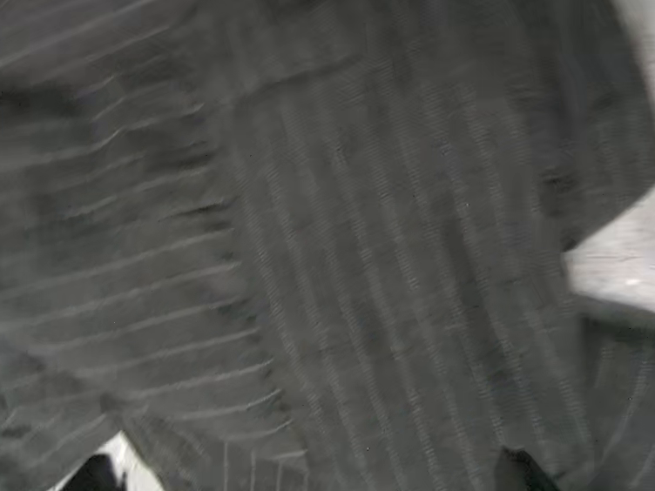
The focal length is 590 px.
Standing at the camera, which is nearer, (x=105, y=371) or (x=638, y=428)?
(x=638, y=428)

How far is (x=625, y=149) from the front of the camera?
0.190 metres

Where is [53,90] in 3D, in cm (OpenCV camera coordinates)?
(-10.9, -5.8, 22.2)

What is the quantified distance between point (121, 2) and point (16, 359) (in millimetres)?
158

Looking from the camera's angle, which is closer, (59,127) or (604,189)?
(604,189)

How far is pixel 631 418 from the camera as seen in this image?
21.4 centimetres

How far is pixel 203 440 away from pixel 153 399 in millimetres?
27

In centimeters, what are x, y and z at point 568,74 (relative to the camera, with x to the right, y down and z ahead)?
(7.7, -5.2, 18.6)

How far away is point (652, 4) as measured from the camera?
178mm

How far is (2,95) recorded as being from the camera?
224 millimetres

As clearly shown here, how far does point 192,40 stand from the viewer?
207 mm

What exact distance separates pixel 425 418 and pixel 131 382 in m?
0.115

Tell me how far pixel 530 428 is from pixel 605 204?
0.255ft

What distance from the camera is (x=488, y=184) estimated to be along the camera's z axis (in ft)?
0.657

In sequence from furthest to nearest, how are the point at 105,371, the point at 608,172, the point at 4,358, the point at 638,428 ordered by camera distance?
the point at 4,358
the point at 105,371
the point at 638,428
the point at 608,172

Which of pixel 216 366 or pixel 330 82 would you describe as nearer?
pixel 330 82

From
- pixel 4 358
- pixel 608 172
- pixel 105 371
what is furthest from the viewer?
pixel 4 358

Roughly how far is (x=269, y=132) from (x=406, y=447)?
0.118 metres

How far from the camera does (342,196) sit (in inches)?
8.23

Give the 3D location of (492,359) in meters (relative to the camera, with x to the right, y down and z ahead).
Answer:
(0.057, 0.035, 0.215)

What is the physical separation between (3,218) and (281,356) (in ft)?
0.402

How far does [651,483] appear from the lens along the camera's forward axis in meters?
0.218

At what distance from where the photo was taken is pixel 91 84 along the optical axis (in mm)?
219
